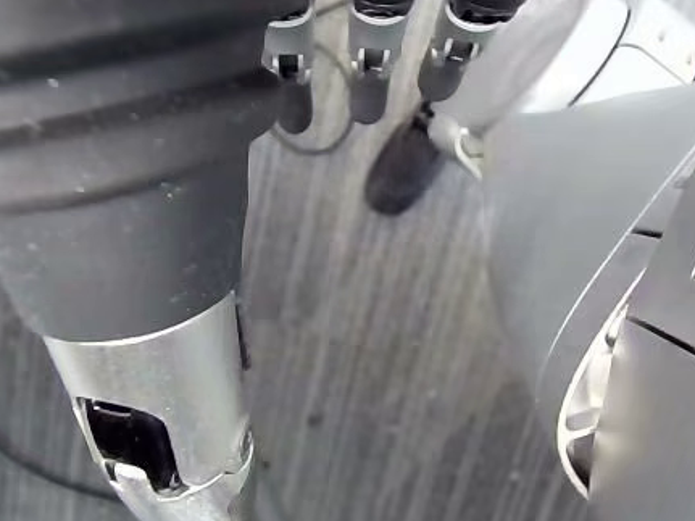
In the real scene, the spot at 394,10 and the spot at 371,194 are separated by 0.425m, point to point.
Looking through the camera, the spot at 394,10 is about 0.146m away.
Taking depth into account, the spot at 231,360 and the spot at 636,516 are 0.102m apart.
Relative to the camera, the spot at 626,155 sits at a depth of 0.150m.
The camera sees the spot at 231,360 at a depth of 0.076m.
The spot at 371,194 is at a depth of 0.571m.
